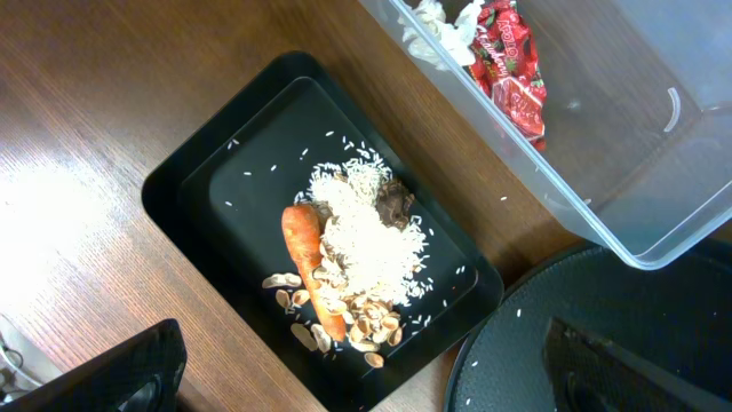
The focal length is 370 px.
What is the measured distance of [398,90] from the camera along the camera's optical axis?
1.076 feet

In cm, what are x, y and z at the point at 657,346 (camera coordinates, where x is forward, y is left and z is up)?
(34.8, -27.5, -13.1)

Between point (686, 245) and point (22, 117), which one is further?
point (22, 117)

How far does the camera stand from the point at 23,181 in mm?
336

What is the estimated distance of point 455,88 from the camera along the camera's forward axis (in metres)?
0.26

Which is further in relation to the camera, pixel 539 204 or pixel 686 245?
pixel 539 204

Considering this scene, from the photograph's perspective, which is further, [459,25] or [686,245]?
[459,25]

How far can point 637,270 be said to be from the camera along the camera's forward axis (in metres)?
0.34

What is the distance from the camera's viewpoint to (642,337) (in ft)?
1.14

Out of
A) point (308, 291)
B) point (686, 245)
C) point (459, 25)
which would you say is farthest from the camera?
point (308, 291)

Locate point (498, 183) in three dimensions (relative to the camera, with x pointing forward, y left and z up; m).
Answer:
(0.336, -0.119, 0.022)

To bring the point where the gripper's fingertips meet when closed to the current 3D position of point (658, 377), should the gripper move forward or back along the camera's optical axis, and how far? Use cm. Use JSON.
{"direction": "back", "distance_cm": 3.2}

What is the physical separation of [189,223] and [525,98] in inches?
12.37

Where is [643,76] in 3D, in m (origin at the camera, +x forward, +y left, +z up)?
(0.326, -0.245, 0.117)

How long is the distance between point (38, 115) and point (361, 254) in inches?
12.46

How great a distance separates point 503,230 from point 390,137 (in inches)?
5.26

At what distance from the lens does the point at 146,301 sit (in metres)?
0.34

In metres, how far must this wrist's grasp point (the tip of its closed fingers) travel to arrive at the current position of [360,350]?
0.27

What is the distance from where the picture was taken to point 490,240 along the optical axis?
341 mm

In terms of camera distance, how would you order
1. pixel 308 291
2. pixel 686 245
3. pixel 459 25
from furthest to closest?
1. pixel 308 291
2. pixel 459 25
3. pixel 686 245

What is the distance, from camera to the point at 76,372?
67mm

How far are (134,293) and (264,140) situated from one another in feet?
0.62

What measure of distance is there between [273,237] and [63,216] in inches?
7.71

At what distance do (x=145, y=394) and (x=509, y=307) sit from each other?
1.027 ft

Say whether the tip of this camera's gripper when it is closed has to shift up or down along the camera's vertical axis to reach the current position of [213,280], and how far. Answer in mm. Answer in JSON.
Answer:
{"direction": "down", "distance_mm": 30}

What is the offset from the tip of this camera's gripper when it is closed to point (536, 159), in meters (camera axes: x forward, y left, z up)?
(0.150, -0.114, 0.065)

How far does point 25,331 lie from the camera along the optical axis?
0.35m
